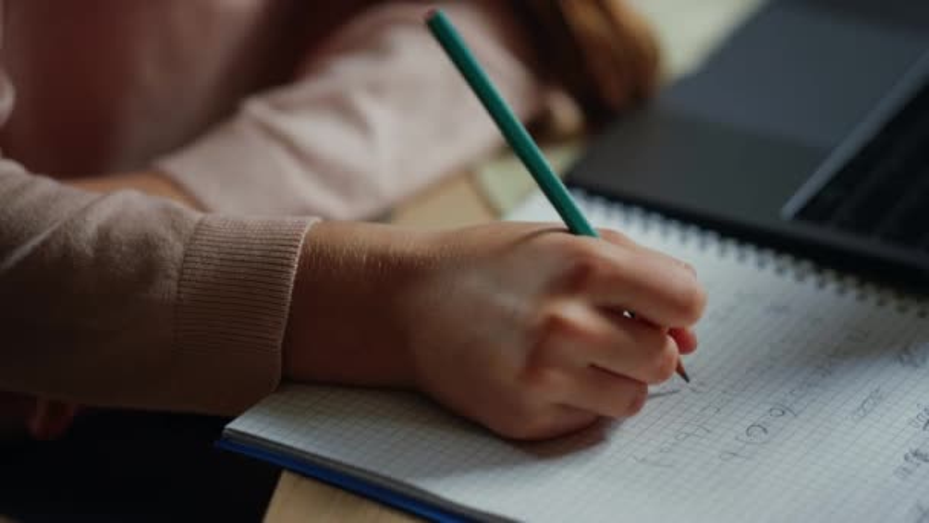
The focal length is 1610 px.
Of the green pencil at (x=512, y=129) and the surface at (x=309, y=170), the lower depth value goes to the green pencil at (x=512, y=129).
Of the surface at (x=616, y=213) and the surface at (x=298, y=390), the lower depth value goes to the surface at (x=298, y=390).
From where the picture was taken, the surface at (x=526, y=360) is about 56.1 centimetres away.
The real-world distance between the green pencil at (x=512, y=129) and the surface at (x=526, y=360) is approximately 8.8 centimetres.
